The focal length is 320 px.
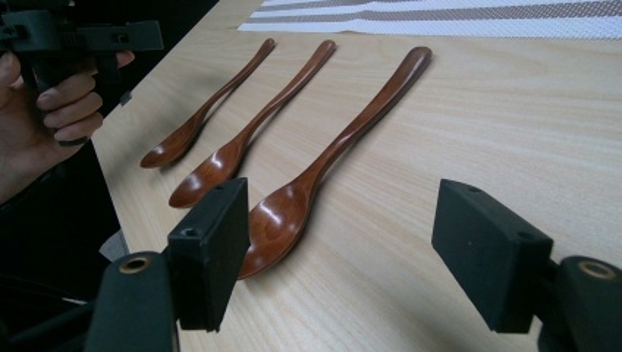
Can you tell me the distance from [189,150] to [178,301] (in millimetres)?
256

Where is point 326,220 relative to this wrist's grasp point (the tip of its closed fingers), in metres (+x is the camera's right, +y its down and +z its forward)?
(0.000, 0.015, 0.059)

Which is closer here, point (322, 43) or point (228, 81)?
point (322, 43)

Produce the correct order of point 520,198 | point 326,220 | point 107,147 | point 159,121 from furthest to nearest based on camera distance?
point 107,147, point 159,121, point 326,220, point 520,198

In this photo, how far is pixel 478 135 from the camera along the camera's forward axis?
151 mm

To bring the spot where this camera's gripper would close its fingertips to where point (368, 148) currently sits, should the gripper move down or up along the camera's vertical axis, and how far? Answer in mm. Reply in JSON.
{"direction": "up", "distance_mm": 24}

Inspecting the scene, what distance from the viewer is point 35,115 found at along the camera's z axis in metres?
0.290

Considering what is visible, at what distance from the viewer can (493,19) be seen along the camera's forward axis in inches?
7.42

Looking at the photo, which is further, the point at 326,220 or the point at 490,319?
the point at 326,220

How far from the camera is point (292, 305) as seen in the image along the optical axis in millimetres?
153

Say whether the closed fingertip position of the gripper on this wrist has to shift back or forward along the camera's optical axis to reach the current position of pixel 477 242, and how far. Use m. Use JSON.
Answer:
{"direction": "back", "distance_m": 0.035}

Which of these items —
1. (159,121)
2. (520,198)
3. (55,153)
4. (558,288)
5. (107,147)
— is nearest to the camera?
(558,288)

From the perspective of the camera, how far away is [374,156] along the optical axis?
0.178 m

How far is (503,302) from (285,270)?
0.378 ft

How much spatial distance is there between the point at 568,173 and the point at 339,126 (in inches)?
4.81

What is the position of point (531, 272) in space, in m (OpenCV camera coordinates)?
(0.046, 0.020, 0.065)

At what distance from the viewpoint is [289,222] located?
167 mm

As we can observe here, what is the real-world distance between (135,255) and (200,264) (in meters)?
0.015

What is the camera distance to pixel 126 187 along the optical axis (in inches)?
13.25

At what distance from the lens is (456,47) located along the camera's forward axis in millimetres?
192

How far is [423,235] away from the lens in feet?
0.455

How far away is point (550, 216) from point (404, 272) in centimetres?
5.8

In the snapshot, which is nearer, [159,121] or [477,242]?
[477,242]

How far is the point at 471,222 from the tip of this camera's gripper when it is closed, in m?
0.046

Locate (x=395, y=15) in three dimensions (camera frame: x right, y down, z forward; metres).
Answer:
(0.067, -0.127, 0.248)

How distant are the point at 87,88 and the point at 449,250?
337 millimetres

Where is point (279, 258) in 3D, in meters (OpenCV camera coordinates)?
(-0.015, 0.041, 0.159)
